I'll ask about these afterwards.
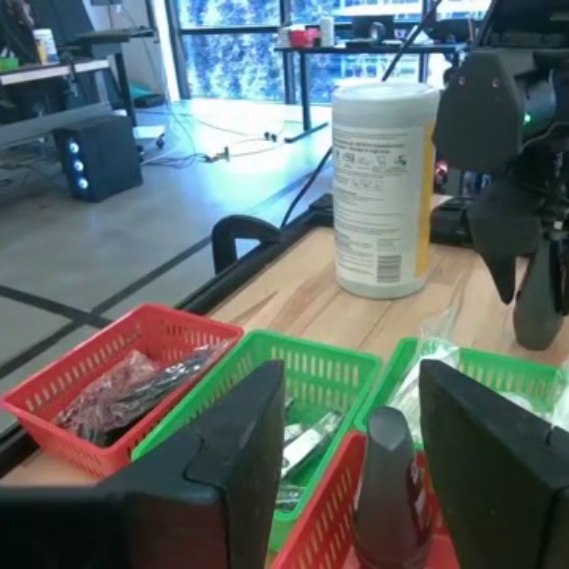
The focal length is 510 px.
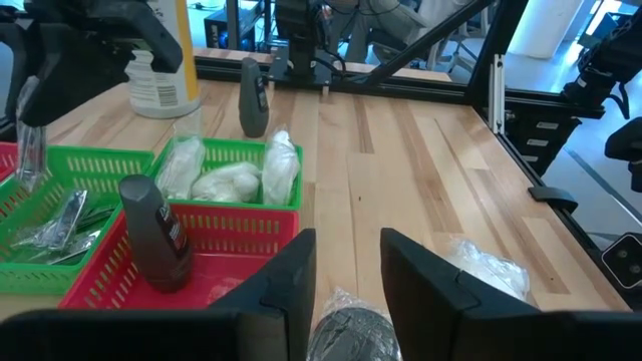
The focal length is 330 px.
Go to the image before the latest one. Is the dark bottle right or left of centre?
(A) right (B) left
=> (A)
